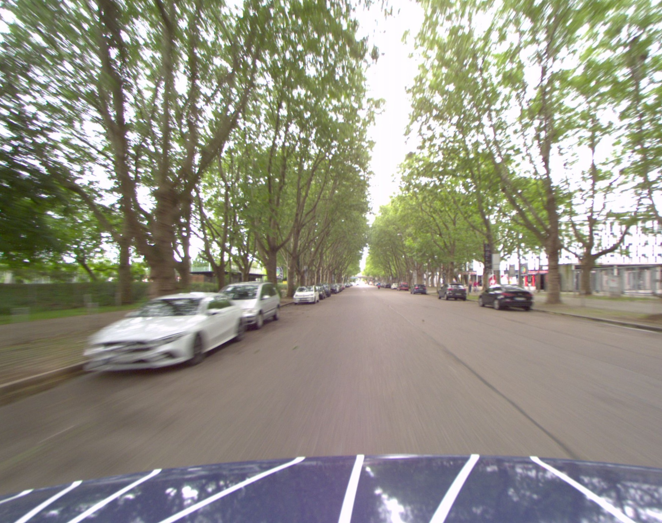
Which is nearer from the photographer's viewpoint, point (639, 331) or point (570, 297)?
point (639, 331)

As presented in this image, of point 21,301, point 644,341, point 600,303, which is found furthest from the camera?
point 600,303

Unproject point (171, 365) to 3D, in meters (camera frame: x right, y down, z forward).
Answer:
(-2.86, 1.91, 6.34)

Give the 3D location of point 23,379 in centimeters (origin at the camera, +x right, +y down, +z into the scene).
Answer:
(-550, 215, 652)

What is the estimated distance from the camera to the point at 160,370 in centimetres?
623

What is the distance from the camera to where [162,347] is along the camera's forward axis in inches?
251

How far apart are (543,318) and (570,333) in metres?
4.80

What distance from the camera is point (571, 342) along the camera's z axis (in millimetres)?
8332

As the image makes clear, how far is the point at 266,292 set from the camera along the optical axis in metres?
13.6

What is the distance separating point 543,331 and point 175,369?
10564mm

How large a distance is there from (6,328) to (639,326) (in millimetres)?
21619

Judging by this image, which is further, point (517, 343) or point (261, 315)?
point (261, 315)

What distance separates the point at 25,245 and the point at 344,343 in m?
21.7

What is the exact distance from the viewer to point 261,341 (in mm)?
10422

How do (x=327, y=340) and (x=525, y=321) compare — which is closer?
(x=327, y=340)

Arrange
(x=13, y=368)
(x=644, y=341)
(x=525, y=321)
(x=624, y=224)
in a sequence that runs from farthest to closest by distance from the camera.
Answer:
(x=624, y=224)
(x=525, y=321)
(x=644, y=341)
(x=13, y=368)

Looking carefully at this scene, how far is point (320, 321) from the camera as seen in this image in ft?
48.7

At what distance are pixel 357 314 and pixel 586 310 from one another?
11810 mm

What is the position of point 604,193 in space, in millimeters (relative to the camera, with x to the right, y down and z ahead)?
(24359, -6041, 28399)

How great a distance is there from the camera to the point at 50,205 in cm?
2588

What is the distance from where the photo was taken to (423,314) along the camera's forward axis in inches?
618

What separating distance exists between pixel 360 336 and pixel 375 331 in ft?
3.00

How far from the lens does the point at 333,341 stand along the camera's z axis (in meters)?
9.50
